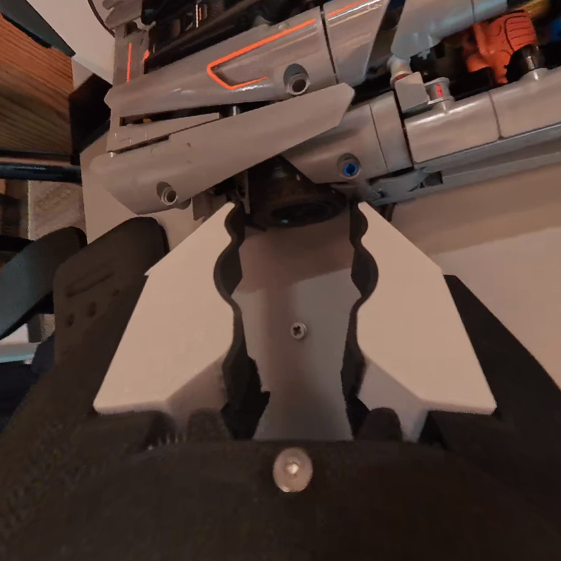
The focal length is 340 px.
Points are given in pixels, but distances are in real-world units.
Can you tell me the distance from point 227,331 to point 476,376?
0.170 feet

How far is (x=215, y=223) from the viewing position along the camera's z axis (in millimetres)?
113

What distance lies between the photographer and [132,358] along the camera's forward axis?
2.91 inches

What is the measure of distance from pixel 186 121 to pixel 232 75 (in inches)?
0.94

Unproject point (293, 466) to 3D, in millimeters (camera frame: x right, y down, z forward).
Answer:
(2, 28, 57)

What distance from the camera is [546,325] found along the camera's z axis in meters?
0.120

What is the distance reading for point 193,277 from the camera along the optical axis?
0.303 ft

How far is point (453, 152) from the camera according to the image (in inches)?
3.71

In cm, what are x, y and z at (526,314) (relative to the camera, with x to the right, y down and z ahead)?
(9.1, 1.1, 12.3)

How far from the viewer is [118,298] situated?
8.7 centimetres

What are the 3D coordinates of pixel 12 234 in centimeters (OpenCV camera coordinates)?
(-129.9, -24.7, 170.7)

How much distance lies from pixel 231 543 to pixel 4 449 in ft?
0.135

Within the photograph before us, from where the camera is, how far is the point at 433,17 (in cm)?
7.9

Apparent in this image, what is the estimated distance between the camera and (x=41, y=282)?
1.508ft

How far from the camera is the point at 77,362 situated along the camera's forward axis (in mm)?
74
